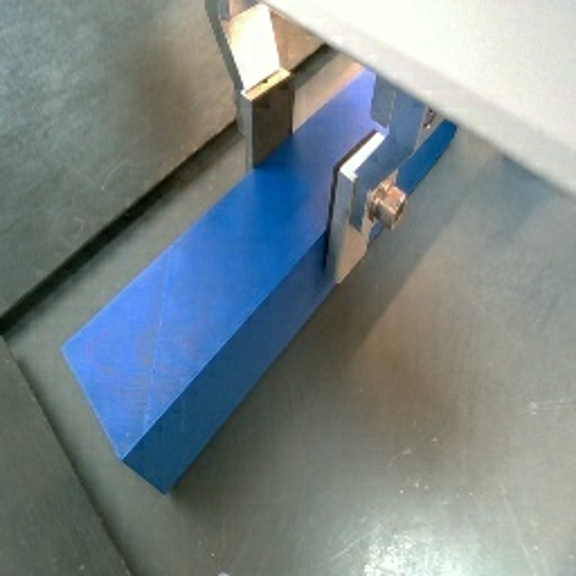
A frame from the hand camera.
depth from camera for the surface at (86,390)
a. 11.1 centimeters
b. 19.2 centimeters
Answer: a
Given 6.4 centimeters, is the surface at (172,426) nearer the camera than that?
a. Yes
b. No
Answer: b
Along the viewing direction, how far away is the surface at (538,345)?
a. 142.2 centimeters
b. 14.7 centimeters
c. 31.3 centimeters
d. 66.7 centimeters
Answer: b
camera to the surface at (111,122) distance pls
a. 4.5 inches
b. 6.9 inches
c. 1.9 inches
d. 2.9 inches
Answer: b
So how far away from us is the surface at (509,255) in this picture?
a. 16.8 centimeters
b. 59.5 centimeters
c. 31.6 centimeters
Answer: a
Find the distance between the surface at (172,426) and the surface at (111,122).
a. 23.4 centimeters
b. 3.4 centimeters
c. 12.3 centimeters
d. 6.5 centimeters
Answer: c
